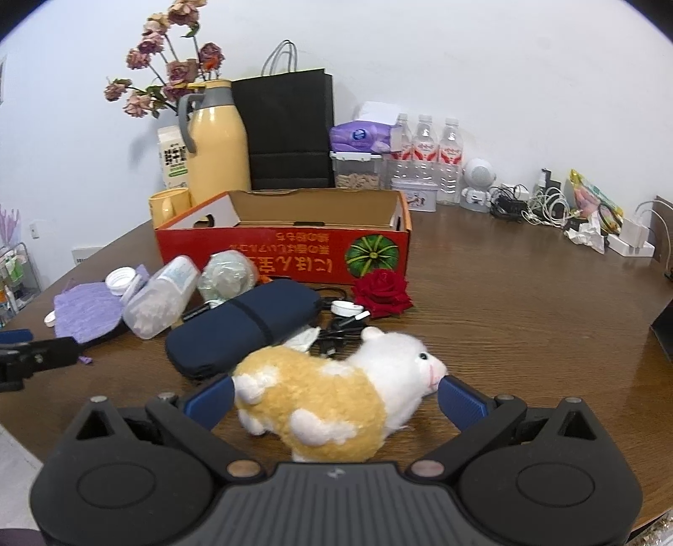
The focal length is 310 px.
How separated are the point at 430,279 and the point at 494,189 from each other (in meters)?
0.483

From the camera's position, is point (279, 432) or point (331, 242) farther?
point (331, 242)

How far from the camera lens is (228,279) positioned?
0.985 feet

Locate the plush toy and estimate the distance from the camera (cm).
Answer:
[332,395], 15.3 cm

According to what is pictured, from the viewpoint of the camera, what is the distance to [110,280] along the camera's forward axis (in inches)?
12.05

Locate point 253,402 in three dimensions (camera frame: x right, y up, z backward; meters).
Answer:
(-0.049, -0.059, -0.172)

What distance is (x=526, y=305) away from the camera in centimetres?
32.4

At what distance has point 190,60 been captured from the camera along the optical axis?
1.575 ft

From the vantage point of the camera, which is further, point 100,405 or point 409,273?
point 409,273

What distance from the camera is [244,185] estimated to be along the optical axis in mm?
617

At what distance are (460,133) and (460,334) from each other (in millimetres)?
622

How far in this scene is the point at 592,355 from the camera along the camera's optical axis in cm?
24.1

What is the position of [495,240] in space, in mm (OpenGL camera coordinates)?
(289, 115, -514)

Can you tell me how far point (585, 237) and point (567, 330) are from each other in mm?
400

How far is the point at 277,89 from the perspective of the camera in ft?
1.910

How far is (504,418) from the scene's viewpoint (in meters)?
0.073

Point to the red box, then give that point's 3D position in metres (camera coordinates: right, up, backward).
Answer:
[282, 252], at (-0.063, 0.057, -0.350)

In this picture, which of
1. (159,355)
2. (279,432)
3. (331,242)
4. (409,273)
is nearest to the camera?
(279,432)

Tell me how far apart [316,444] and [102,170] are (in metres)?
1.238
